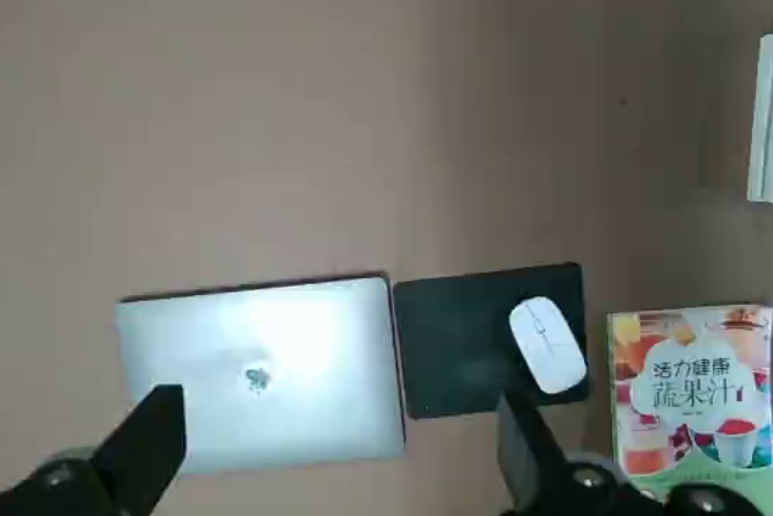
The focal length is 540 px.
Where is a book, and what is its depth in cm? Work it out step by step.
Pixel: (691, 396)
Edges: (613, 422), (772, 414)
Size in the image = √((772 − 613)² + (422 − 414)²) = 159 px
Actual size ≈ 17.7 cm
Distance = focal length × actual size / size in the image = 540 × 17.7 / 159 = 60.1 cm
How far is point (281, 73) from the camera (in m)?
0.568
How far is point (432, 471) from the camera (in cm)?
63.2
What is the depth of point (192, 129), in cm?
57.7
